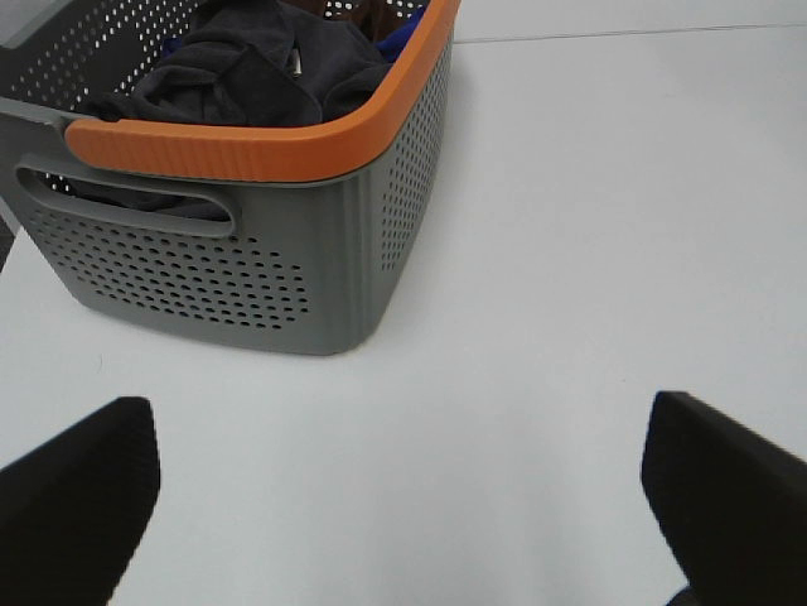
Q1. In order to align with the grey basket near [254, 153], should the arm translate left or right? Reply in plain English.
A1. For the grey basket near [254, 153], it's left.

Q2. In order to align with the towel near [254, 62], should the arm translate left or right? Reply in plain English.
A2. For the towel near [254, 62], it's left.

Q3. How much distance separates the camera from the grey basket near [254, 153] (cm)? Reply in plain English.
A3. The grey basket near [254, 153] sits about 27.0 centimetres away.

